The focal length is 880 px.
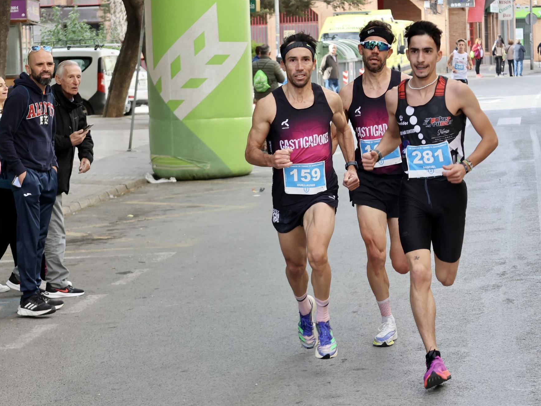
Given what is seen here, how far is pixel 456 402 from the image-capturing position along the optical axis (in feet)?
14.5

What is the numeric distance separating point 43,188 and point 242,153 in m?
7.80

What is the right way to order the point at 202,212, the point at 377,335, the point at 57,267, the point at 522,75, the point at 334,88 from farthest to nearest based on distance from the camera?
1. the point at 522,75
2. the point at 334,88
3. the point at 202,212
4. the point at 57,267
5. the point at 377,335

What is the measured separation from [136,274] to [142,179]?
659 centimetres

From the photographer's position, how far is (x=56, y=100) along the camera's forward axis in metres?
7.24

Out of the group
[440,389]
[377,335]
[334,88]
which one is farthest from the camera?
[334,88]

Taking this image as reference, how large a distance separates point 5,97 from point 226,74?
6.58 metres

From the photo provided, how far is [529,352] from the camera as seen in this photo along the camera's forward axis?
5119 millimetres

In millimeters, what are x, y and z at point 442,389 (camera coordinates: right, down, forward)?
(902, 978, 4628)

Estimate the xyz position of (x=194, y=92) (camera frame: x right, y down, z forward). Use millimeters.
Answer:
(-1196, -1722, 13775)

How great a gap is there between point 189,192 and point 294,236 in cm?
772

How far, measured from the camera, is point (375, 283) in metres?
5.63

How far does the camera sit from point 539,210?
383 inches

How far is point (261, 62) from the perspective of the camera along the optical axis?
16.7 metres

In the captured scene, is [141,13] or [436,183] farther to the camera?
[141,13]

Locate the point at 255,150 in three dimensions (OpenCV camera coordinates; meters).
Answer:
(-0.09, -0.33, 5.44)

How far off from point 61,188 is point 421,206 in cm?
345

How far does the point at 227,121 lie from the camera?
14.0 m

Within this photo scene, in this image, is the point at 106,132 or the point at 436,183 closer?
the point at 436,183

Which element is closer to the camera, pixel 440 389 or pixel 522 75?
pixel 440 389

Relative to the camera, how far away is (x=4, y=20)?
41.7ft

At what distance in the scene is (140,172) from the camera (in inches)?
594

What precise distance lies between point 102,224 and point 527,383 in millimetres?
7136
